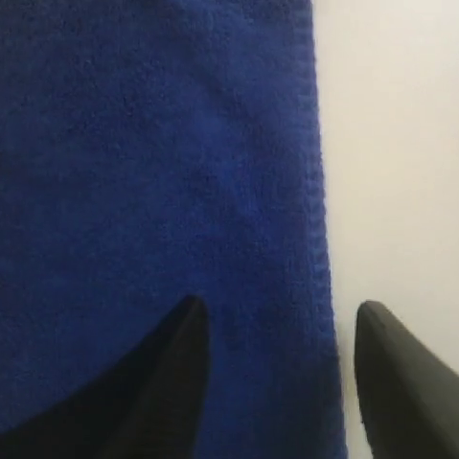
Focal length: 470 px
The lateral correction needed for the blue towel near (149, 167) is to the left.
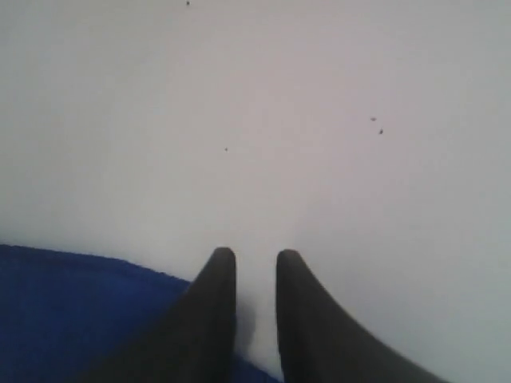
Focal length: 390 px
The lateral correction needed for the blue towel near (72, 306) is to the left.
